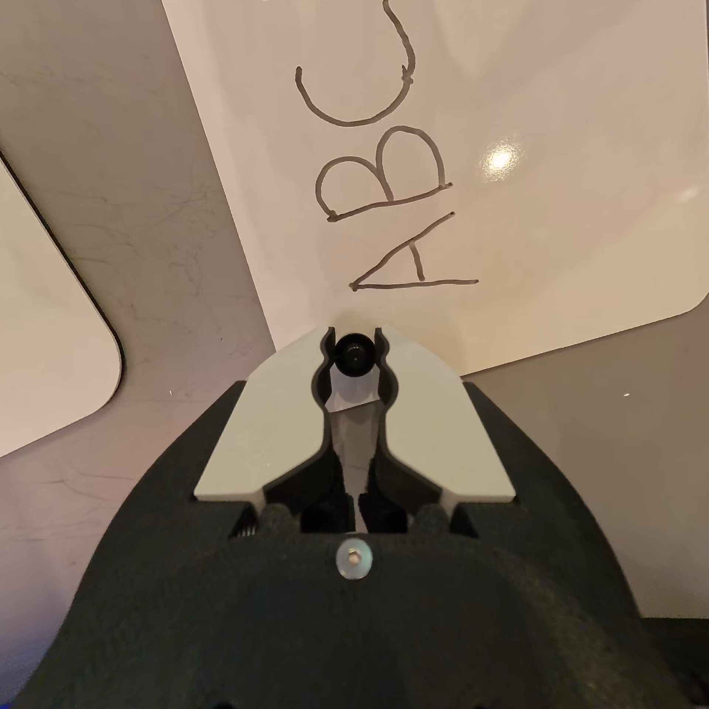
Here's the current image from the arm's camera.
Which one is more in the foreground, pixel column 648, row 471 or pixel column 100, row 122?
Between pixel column 648, row 471 and pixel column 100, row 122, the one that comes first in depth is pixel column 100, row 122.

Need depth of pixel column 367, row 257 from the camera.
Relative to the camera, pixel column 367, row 257 sits at a depth of 143mm.

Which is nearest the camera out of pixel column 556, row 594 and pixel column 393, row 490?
Of pixel column 556, row 594 and pixel column 393, row 490, the camera is closer to pixel column 556, row 594.

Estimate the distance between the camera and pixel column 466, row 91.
The image puts pixel column 466, row 91 at a depth of 133mm.

